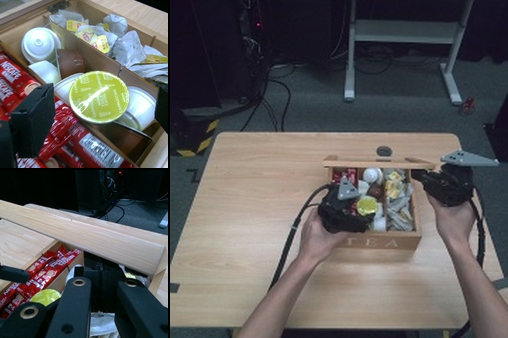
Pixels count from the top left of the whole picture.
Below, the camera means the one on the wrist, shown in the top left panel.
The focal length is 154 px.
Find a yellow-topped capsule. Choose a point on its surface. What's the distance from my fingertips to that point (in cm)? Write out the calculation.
Where the fingertips would meet: pixel (103, 94), depth ≈ 11.2 cm
Yellow-topped capsule: pixel (98, 96), depth ≈ 12.9 cm
Forward = object depth - fingertip depth = 12.9 - 11.2 = 1.7 cm
Right of the fingertips ≈ -0.3 cm
Down from the fingertips ≈ 0.3 cm
Straight-line distance = sqrt(forward^2 + right^2 + down^2) = sqrt(1.7^2 + (-0.3)^2 + 0.3^2) = 1.8 cm
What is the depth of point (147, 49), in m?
0.182
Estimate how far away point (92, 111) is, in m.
0.122
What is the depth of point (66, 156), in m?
0.124
